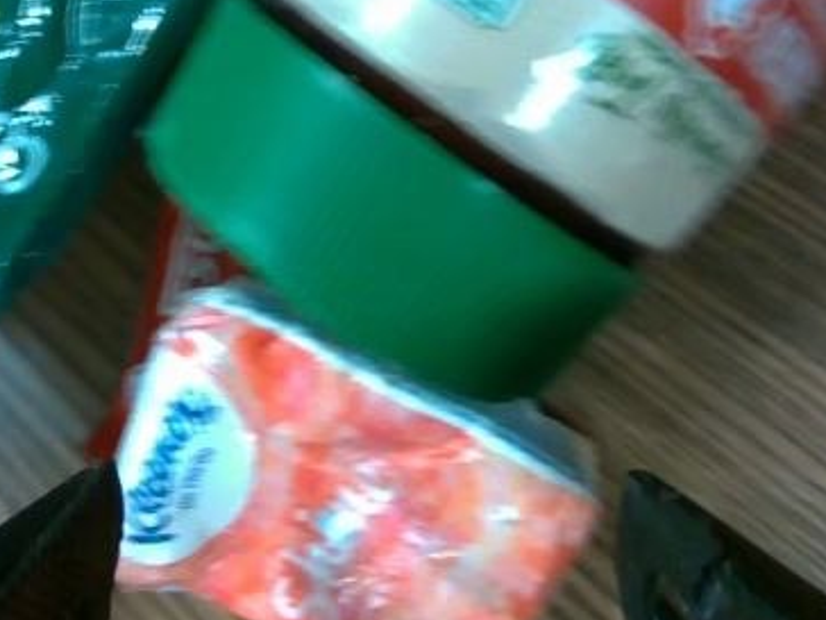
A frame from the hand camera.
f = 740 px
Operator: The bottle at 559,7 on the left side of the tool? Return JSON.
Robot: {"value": false}
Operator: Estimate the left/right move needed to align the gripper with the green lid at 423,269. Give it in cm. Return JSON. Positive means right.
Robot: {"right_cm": 0.6}
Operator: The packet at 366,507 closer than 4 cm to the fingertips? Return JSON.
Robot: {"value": true}
